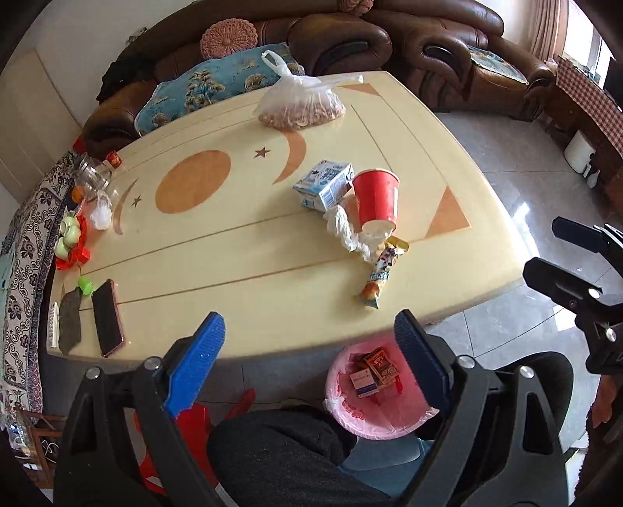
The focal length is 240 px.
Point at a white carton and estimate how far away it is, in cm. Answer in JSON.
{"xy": [325, 183], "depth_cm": 35.2}
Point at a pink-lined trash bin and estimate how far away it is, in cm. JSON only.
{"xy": [399, 412], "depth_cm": 46.9}
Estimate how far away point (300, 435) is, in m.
0.305
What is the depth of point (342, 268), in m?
0.352
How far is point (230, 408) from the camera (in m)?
0.668
